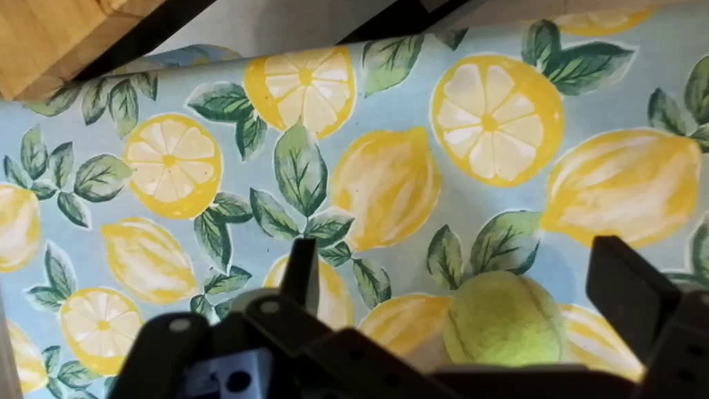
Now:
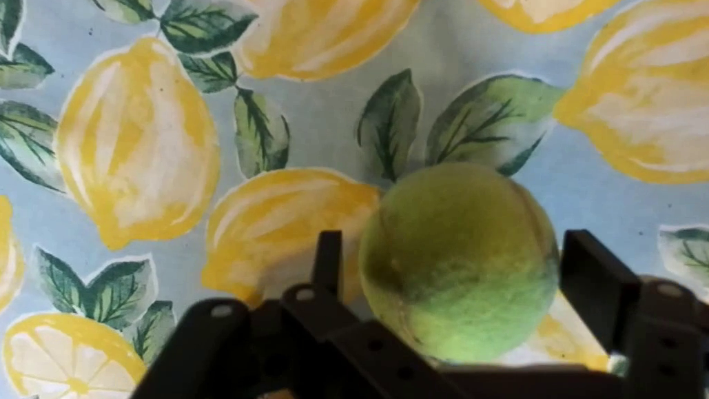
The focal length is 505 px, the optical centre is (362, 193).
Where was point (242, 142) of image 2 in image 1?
[363, 289]
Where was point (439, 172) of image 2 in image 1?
[477, 280]
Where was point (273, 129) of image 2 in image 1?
[378, 277]
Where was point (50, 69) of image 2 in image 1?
[250, 275]
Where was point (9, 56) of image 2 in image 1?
[227, 273]
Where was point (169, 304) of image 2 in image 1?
out of view
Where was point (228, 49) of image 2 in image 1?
[342, 239]
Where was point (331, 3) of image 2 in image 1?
[393, 201]
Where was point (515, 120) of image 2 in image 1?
[519, 236]
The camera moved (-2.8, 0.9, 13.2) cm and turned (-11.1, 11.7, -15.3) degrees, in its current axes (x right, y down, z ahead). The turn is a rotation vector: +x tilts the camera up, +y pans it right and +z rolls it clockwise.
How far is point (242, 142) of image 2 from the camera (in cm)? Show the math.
In image 1: (363, 289)
Lens distortion: small
With the camera's turn undone = (363, 289) rotated by (11.1, -11.7, 15.3) degrees = (248, 175)
Shift in y = 175 - 142 = 33 px
Pixels from centre = 175 - 193 = -18 px
Depth = (focal length · move down - pixels from centre · move ahead) / shift = (505 · 0.9 - (-18) · 13.2) / 33 = (454.5 - (-237.6)) / 33 = 692.1 / 33 = 21.0 cm
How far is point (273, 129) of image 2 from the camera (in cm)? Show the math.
In image 1: (378, 277)
Lens distortion: small
With the camera's turn undone = (378, 277) rotated by (11.1, -11.7, 15.3) degrees = (265, 167)
Shift in y = 167 - 129 = 38 px
Pixels from centre = 167 - 193 = -26 px
Depth = (focal length · move down - pixels from centre · move ahead) / shift = (505 · 0.9 - (-26) · 13.2) / 38 = (454.5 - (-343.2)) / 38 = 797.7 / 38 = 21.0 cm
